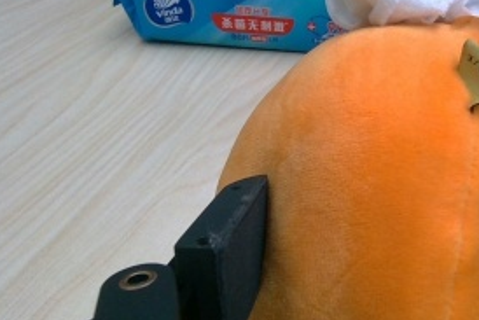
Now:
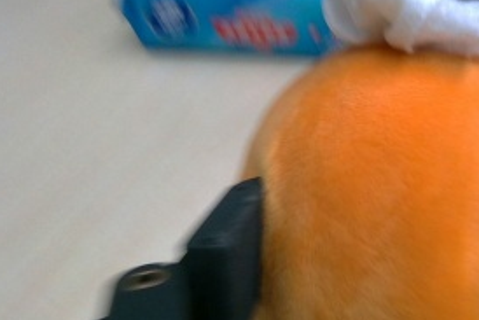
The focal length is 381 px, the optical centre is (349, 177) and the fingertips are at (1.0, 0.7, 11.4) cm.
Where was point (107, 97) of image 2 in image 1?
[108, 89]
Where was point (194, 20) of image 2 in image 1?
[194, 14]
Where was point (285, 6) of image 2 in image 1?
[283, 0]
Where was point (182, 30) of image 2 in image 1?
[181, 24]
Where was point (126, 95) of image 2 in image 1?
[127, 87]
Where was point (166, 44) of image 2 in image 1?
[166, 38]
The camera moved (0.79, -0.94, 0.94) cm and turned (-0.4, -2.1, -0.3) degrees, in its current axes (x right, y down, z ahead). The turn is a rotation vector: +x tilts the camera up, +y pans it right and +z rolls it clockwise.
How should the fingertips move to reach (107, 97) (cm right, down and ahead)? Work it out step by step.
In image 1: (108, 89)
Lens distortion: small
Corrected for the turn = (108, 89) rotated by (0.4, 2.1, 0.3) degrees = (127, 87)
Disparity in x = 127 - 107 = 20 px
Pixels from centre = 127 - 349 = -222 px
Depth = (focal length * move right - pixels from centre * move ahead) / disparity = (381 * 0.79 - (-222) * 0.94) / 20 = (300.99 - (-208.68)) / 20 = 509.67 / 20 = 25.5 cm
Right of the camera: about -16.4 cm
Down from the camera: about -5.4 cm
From the fingertips = (right, down, depth) - fingertips = (-16.4, -5.4, 25.5) - (1.0, 0.7, 11.4) = (-17.4, -6.1, 14.1) cm
Between the fingers? no
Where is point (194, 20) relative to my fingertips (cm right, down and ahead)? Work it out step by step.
In image 1: (194, 14)
Lens distortion: small
Corrected for the turn = (194, 14) rotated by (0.4, 2.1, 0.3) degrees = (210, 12)
Disparity in x = 210 - 194 = 16 px
Pixels from centre = 210 - 349 = -139 px
Depth = (focal length * move right - pixels from centre * move ahead) / disparity = (381 * 0.79 - (-139) * 0.94) / 16 = (300.99 - (-130.66)) / 16 = 431.65 / 16 = 27.0 cm
Right of the camera = (x - centre x) * depth / focal length = (194 - 349) * 27.0 / 381 = -11.0 cm
Down from the camera = (y - centre y) * depth / focal length = (20 - 177) * 27.0 / 381 = -11.1 cm
From the fingertips = (right, down, depth) - fingertips = (-11.0, -11.1, 27.0) - (1.0, 0.7, 11.4) = (-12.0, -11.8, 15.6) cm
Between the fingers? no
